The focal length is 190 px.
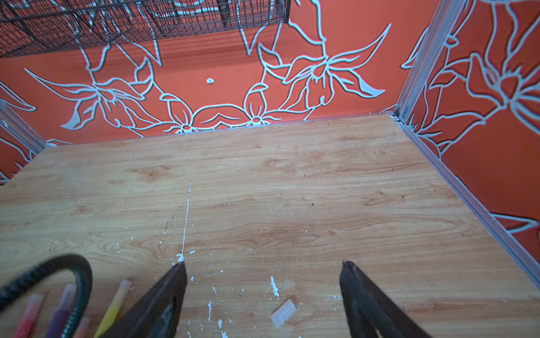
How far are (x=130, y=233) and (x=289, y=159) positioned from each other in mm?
382

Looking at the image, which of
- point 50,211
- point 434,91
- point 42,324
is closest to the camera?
point 42,324

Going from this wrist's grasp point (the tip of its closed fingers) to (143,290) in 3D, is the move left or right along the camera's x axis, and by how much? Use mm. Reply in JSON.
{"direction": "left", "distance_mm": 202}

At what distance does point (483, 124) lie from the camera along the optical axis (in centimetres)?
38.5

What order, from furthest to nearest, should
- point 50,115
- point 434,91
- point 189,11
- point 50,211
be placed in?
point 50,115 → point 434,91 → point 50,211 → point 189,11

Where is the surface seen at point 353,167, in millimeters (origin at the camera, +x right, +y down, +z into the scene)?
(213, 6, 450)

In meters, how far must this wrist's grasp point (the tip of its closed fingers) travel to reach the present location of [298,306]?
0.241

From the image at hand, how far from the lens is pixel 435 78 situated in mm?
488

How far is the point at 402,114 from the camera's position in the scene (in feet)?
1.948

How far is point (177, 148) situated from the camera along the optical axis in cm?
56.3

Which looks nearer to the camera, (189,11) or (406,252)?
(406,252)

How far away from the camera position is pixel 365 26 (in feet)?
1.535

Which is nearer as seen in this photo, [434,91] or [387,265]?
[387,265]

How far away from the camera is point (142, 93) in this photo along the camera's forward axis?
553 mm

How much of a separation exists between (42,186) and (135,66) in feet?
1.278

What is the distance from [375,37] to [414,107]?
232 millimetres

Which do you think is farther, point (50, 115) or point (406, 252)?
point (50, 115)

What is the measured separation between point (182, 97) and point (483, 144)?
73.2cm

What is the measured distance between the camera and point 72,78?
1.699 ft

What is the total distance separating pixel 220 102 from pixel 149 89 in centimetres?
20.3

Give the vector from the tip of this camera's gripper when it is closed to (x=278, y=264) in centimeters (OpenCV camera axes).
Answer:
(2.3, 10.8, 22.7)

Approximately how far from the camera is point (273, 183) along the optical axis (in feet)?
1.447

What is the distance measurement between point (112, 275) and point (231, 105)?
0.466m

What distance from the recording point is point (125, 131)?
63.2cm

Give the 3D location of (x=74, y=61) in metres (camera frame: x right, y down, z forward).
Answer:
(-0.495, -0.251, 0.493)

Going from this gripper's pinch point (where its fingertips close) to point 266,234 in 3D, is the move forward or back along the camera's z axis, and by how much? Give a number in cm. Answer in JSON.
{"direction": "forward", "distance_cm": 26.5}

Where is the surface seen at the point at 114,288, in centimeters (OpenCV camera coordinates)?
(-25.5, 19.6, 32.0)
